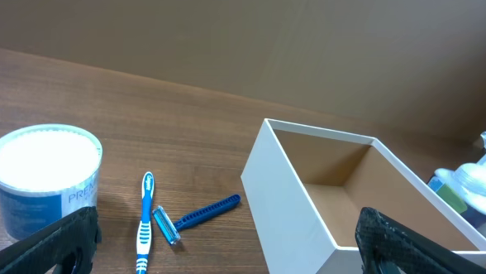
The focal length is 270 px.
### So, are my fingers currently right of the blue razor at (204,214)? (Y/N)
Y

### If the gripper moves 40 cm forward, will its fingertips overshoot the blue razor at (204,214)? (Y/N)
Y

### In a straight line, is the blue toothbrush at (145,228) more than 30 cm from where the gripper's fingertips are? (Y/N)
N

